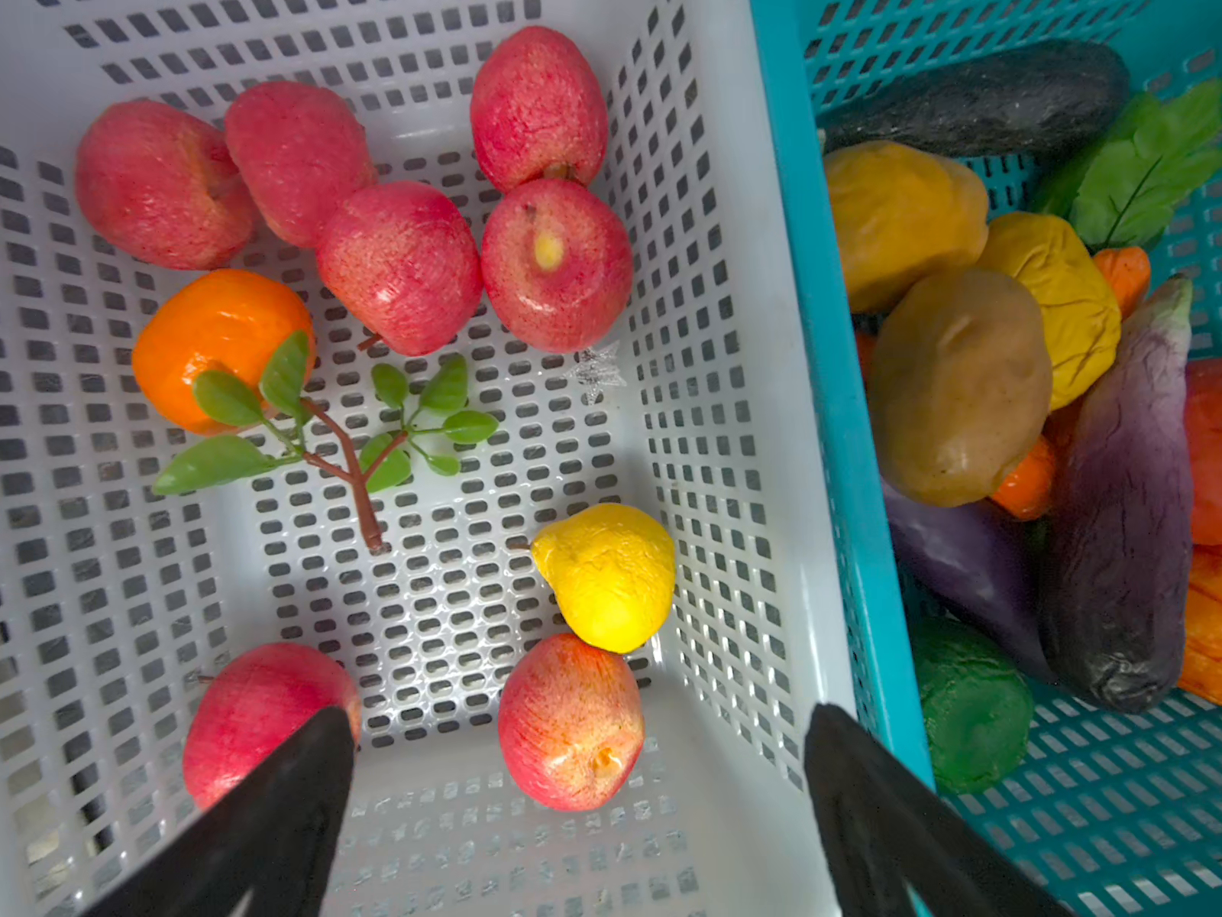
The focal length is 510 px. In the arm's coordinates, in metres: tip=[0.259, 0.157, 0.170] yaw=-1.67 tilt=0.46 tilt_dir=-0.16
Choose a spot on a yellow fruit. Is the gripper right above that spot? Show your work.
Yellow fruit: pixel (604, 555)
Where the gripper would land: (563, 576)
Error right in the picture ≈ 0.016 m
Error up in the picture ≈ 0.009 m
Picture right, in the arm's axes = (cos(yaw), sin(yaw)) = (cos(-1.67), sin(-1.67)) = (-0.099, -0.995)
Picture up, in the arm's axes = (-sin(yaw), cos(yaw)) = (0.995, -0.099)
Move = error right × picture right + error up × picture up = 0.016 × (-0.099, -0.995) + 0.009 × (0.995, -0.099) = (0.007, -0.017) m
New position = tip + move = (0.259, 0.157) + (0.007, -0.017) = (0.266, 0.140) m
Distance to move = √(0.007² + (-0.017)²) = 0.018 m
Lined up (within 0.02 m)? 0.018 < 0.02, so yes
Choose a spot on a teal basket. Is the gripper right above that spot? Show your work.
Teal basket: pixel (1149, 813)
Where the gripper would land: (563, 576)
Error right in the picture ≈ 0.234 m
Error up in the picture ≈ -0.090 m
Picture right, in the arm's axes = (cos(yaw), sin(yaw)) = (cos(-1.67), sin(-1.67)) = (-0.099, -0.995)
Picture up, in the arm's axes = (-sin(yaw), cos(yaw)) = (0.995, -0.099)
Move = error right × picture right + error up × picture up = 0.234 × (-0.099, -0.995) + (-0.090) × (0.995, -0.099) = (-0.113, -0.224) m
New position = tip + move = (0.259, 0.157) + (-0.113, -0.224) = (0.146, -0.067) m
Distance to move = √((-0.113)² + (-0.224)²) = 0.251 m
Lined up (within 0.02 m)? 0.251 ≥ 0.02, so no
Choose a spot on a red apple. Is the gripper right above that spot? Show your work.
Red apple: pixel (568, 701)
Where the gripper would land: (563, 576)
Error right in the picture ≈ 0.002 m
Error up in the picture ≈ -0.042 m
Picture right, in the arm's axes = (cos(yaw), sin(yaw)) = (cos(-1.67), sin(-1.67)) = (-0.099, -0.995)
Picture up, in the arm's axes = (-sin(yaw), cos(yaw)) = (0.995, -0.099)
Move = error right × picture right + error up × picture up = 0.002 × (-0.099, -0.995) + (-0.042) × (0.995, -0.099) = (-0.042, 0.002) m
New position = tip + move = (0.259, 0.157) + (-0.042, 0.002) = (0.217, 0.159) m
Distance to move = √((-0.042)² + 0.002²) = 0.042 m
Lined up (within 0.02 m)? 0.042 ≥ 0.02, so no
